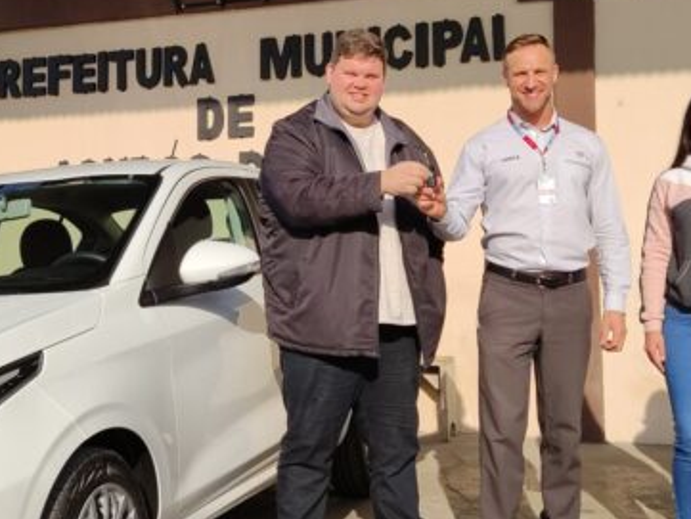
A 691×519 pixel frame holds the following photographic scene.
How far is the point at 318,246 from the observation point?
411cm

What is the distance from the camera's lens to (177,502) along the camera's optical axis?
13.1 feet

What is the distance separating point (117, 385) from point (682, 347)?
2.21m

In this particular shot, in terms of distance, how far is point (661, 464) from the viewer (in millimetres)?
7012

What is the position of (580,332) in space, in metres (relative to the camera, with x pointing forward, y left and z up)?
(4.39, -0.88, -0.27)

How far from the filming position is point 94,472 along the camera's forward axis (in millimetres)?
3432

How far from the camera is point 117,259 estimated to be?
3.99m

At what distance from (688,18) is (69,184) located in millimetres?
4825

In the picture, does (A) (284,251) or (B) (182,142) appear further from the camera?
(B) (182,142)

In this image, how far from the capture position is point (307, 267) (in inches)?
162

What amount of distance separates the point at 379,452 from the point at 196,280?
1023 mm

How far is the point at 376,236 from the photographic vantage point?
4.18m

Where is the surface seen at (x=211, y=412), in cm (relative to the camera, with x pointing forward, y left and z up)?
(422, 50, -56)

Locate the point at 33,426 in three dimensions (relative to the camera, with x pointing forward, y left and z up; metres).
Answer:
(3.21, 0.88, -0.47)

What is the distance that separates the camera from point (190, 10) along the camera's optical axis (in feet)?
29.6

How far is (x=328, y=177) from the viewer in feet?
13.5

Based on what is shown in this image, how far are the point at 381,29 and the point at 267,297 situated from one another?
4.68m

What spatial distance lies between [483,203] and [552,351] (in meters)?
0.62

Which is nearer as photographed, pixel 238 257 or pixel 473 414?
pixel 238 257

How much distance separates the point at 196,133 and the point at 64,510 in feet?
19.7

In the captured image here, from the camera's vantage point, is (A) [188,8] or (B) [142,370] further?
(A) [188,8]
